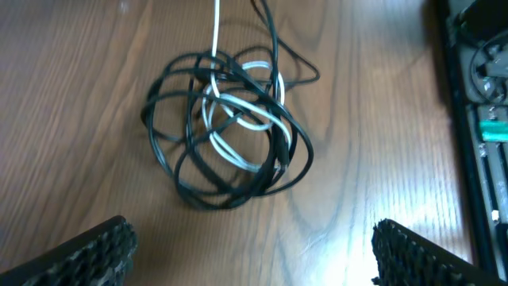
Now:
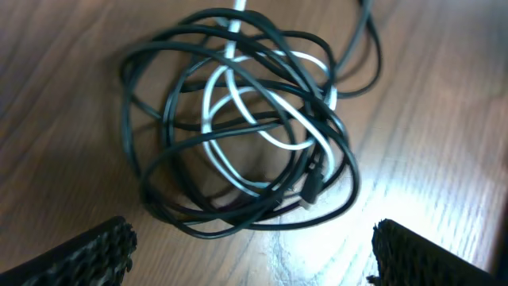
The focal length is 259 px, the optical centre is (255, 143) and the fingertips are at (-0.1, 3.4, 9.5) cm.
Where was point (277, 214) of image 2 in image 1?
[274, 181]
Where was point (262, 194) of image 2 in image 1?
[259, 169]
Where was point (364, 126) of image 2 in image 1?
[328, 107]
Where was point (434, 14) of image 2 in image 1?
[349, 26]
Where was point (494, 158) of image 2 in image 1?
[428, 103]
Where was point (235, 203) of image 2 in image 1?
[245, 182]
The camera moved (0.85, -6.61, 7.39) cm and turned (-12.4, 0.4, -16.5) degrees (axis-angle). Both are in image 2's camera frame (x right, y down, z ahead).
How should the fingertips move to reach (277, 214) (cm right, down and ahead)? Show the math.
Match in image 1: (274, 181)
Lens distortion: small
Without the rotation = (274, 181) rotated by (12.4, -0.4, 16.5) degrees = (269, 129)
Parallax in y = 129 - 214 = -85 px
Pixels from centre = 129 - 143 = -14 px
Depth = (focal length * move down - pixels from centre * move ahead) / parallax = (259 * (-6.61) - (-14) * 7.39) / (-85) = (-1711.99 - (-103.46)) / (-85) = -1608.53 / (-85) = 18.9 cm
Right of the camera = (x - centre x) * depth / focal length = (277 - 255) * 18.9 / 259 = 1.6 cm
Down from the camera = (y - centre y) * depth / focal length = (214 - 143) * 18.9 / 259 = 5.2 cm
Offset = (right, down, depth) - fingertips = (1.6, 5.2, 18.9) - (-0.1, 3.4, 9.5) = (1.7, 1.8, 9.4) cm
Would the fingertips close on that exact spot? no
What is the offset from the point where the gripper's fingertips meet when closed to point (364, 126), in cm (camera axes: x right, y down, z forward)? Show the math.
Match in image 1: (328, 107)
Lens distortion: small
Without the rotation = (328, 107) rotated by (12.4, -0.4, 16.5) degrees = (345, 72)
Parallax in y = 72 - 126 = -54 px
Pixels from centre = 72 - 143 = -71 px
Depth = (focal length * move down - pixels from centre * move ahead) / parallax = (259 * (-6.61) - (-71) * 7.39) / (-54) = (-1711.99 - (-524.69)) / (-54) = -1187.3 / (-54) = 22.0 cm
Right of the camera = (x - centre x) * depth / focal length = (364 - 255) * 22.0 / 259 = 9.3 cm
Down from the camera = (y - centre y) * depth / focal length = (126 - 143) * 22.0 / 259 = -1.4 cm
Offset = (right, down, depth) - fingertips = (9.3, -1.4, 22.0) - (-0.1, 3.4, 9.5) = (9.4, -4.8, 12.5) cm
Would the fingertips close on that exact spot? no
